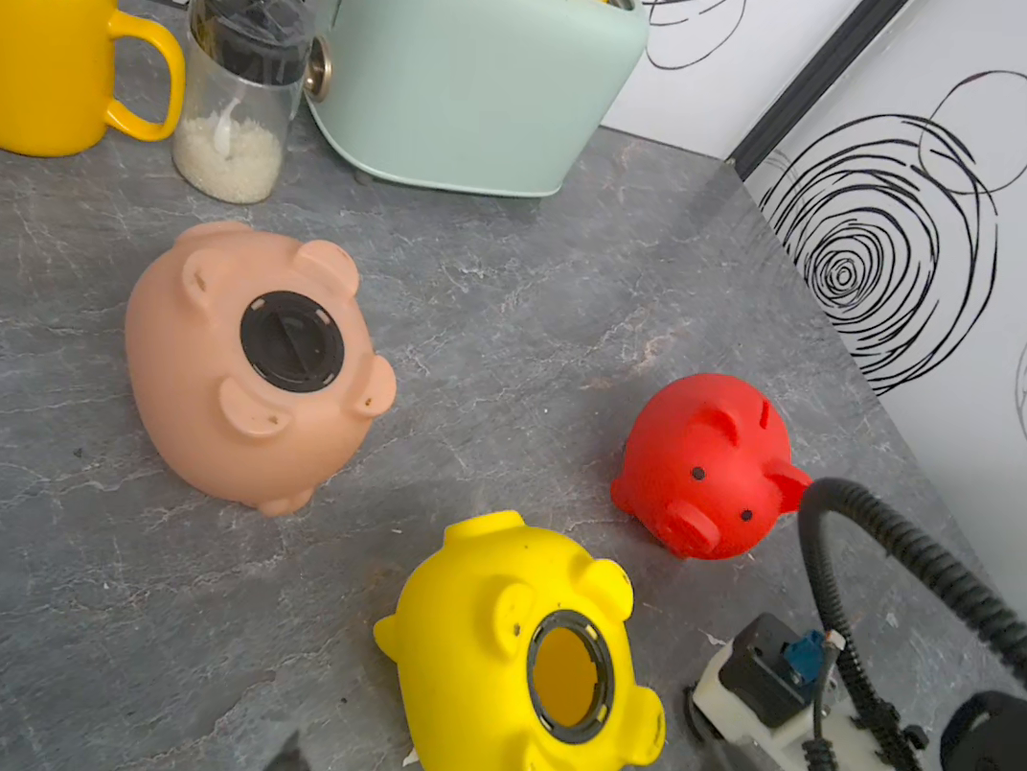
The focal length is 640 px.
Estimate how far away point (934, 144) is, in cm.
72.8
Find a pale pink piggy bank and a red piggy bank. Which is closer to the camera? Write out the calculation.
Pale pink piggy bank: pixel (265, 385), depth ≈ 25.5 cm
Red piggy bank: pixel (713, 480), depth ≈ 37.6 cm
Depths: 25.5 < 37.6
Answer: pale pink piggy bank
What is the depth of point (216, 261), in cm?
25.3
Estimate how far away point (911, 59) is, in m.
0.74
